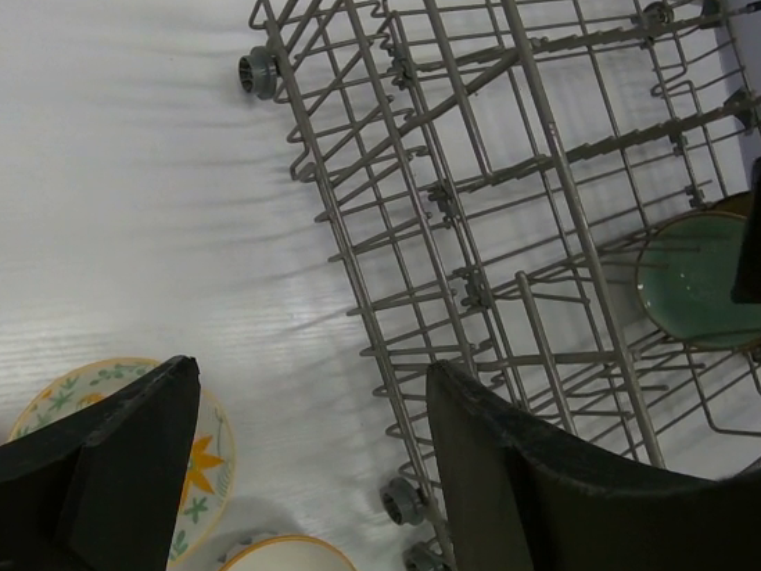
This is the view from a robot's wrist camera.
Question: Could a parallel gripper set to 0.07 m close around the caster wheel @ 401,498? Return JSON.
Answer: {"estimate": true}

Question: Camera-to-teal bowl range? (Unit: m) Return JSON.
Answer: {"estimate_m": 0.47}

